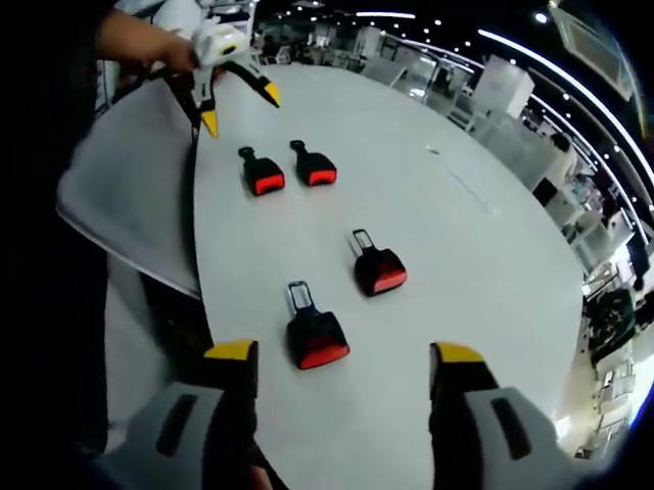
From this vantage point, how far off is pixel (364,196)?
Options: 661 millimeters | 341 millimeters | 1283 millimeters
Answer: 341 millimeters
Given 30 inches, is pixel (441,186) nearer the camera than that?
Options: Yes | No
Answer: Yes
